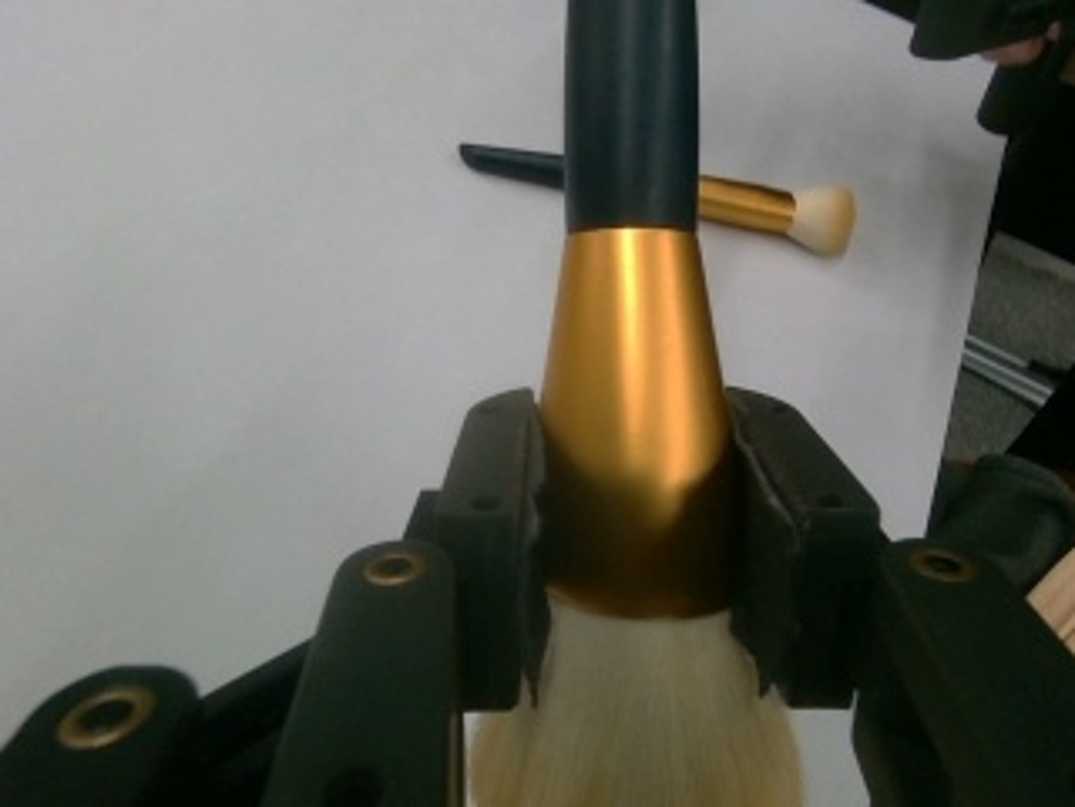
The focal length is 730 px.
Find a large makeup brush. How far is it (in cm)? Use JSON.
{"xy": [650, 731], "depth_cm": 7.8}
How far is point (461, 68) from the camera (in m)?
0.348
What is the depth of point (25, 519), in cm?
19.5
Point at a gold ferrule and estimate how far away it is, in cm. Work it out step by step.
Pixel: (633, 415)
Edges: (636, 230), (636, 617)
Span in the image = 617 - 230 = 387 px
Actual span ≈ 4.2 cm
Distance = focal length · actual span / span in the image = 730 · 4.2 / 387 = 7.9 cm
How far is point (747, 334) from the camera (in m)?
0.290
